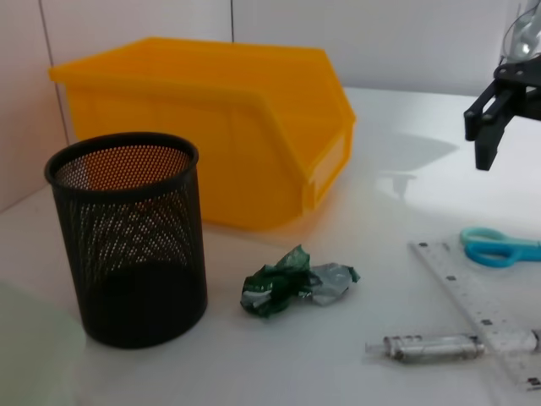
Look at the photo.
the spot at pixel (215, 353) distance from viewpoint (m): 0.298
true distance the spot at pixel (506, 213) to the spot at pixel (452, 370) (m): 0.199
straight-line distance the spot at pixel (254, 161) to the spot at pixel (256, 382) (m): 0.160
closer: the spot at pixel (501, 281) or the spot at pixel (452, 370): spot at pixel (452, 370)
the spot at pixel (506, 213) depth from viewpoint (m): 0.435
the spot at pixel (256, 382) depth from viewpoint (m): 0.278
the spot at pixel (531, 161) observed depth (m): 0.526
